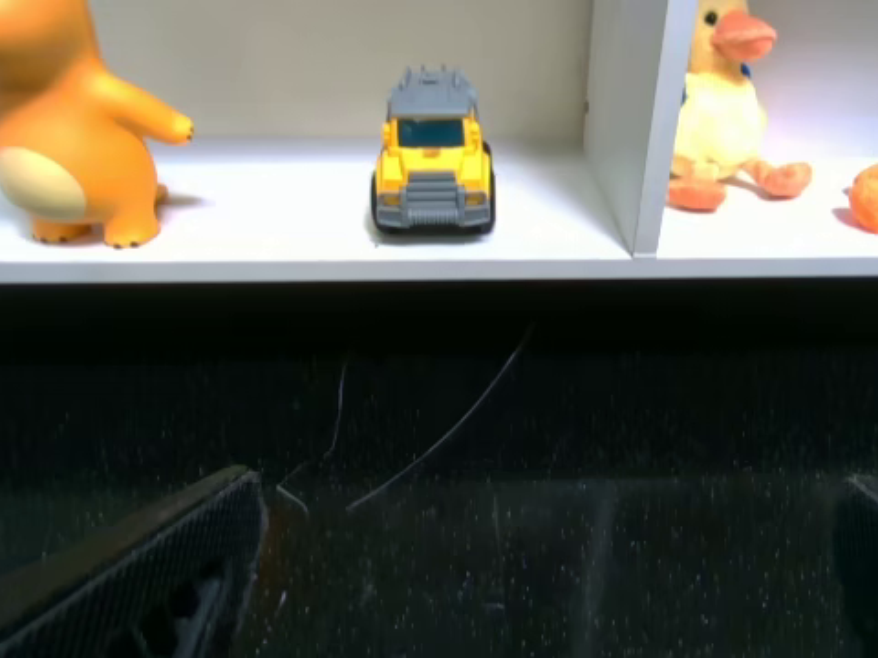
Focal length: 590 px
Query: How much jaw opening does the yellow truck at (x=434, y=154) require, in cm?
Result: ~5.2 cm
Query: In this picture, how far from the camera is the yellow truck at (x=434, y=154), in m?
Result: ~0.280 m
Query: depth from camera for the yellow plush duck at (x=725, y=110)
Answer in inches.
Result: ~13.2 in
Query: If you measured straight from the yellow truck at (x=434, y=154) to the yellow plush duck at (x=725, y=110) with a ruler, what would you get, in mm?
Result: ~173 mm
